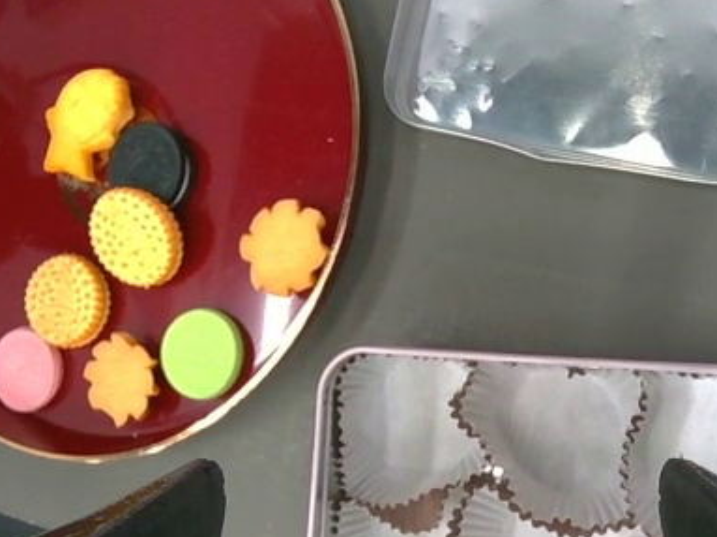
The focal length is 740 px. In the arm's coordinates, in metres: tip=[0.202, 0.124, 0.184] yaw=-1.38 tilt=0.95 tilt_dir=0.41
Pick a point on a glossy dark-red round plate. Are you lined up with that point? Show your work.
Glossy dark-red round plate: pixel (219, 21)
Where the gripper would land if it went straight down: (555, 443)
Offset right in the picture ≈ -0.167 m
Offset up in the picture ≈ 0.204 m
Picture right, in the arm's axes = (cos(yaw), sin(yaw)) = (cos(-1.38), sin(-1.38)) = (0.190, -0.982)
Picture up, in the arm's axes = (-sin(yaw), cos(yaw)) = (0.982, 0.190)
Move = offset right × picture right + offset up × picture up = -0.167 × (0.190, -0.982) + 0.204 × (0.982, 0.190) = (0.169, 0.203) m
Goal = tip + move = (0.202, 0.124) + (0.169, 0.203) = (0.371, 0.327) m
Length of the move = √(0.169² + 0.203²) = 0.264 m
Lined up (within 0.02 m)? 0.264 ≥ 0.02, so no
